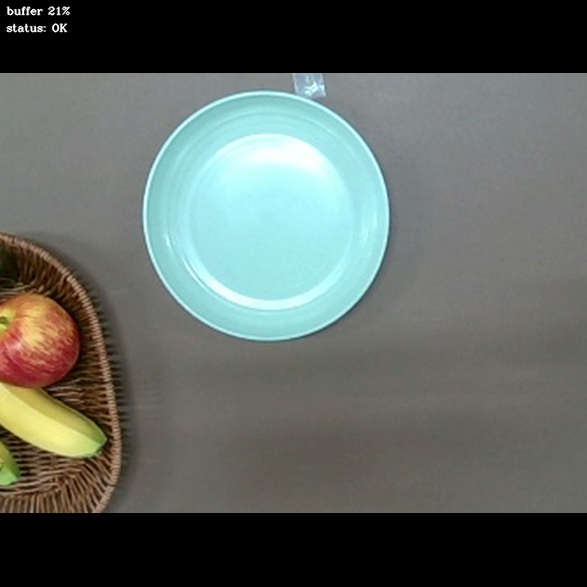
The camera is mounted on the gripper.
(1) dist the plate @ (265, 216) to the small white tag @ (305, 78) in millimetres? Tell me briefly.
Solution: The Euclidean distance from the plate @ (265, 216) to the small white tag @ (305, 78) measures 114 millimeters.
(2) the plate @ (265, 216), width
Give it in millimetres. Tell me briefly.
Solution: The breadth of the plate @ (265, 216) is about 195 millimeters.
